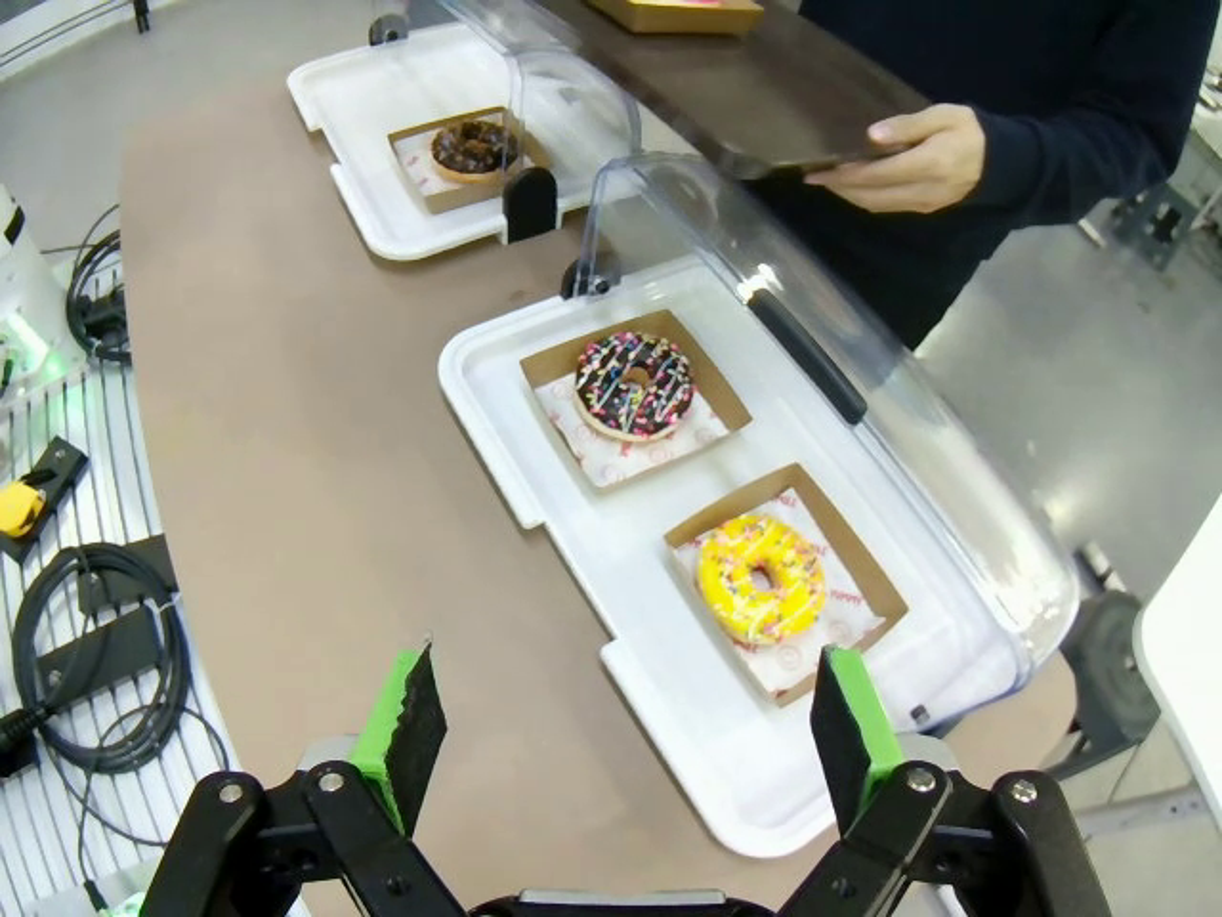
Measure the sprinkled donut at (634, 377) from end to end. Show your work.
Actual size ≈ 9.1 cm
Edge pixels: (575, 386), (694, 386)
Size in pixels = 694 − 575 = 119 px
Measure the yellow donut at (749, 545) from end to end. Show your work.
Actual size ≈ 8.9 cm
Edge pixels: (733, 520), (791, 635)
Size in pixels = √((791 − 733)² + (635 − 520)²) = 129 px
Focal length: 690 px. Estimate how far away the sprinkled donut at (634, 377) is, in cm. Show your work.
Depth = focal length × actual size ÷ size in pixels = 690 × 9.1 ÷ 119 = 52.8 cm
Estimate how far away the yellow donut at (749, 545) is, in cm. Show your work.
Depth = focal length × actual size ÷ size in pixels = 690 × 8.9 ÷ 129 = 47.6 cm
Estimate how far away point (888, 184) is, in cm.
38.3
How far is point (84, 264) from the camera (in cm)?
70.5
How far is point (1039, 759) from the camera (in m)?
0.45
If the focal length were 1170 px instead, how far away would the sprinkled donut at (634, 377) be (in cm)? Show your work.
Depth = focal length × actual size ÷ size in pixels = 1170 × 9.1 ÷ 119 = 89.5 cm
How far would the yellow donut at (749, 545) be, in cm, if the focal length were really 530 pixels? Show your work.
Depth = focal length × actual size ÷ size in pixels = 530 × 8.9 ÷ 129 = 36.6 cm
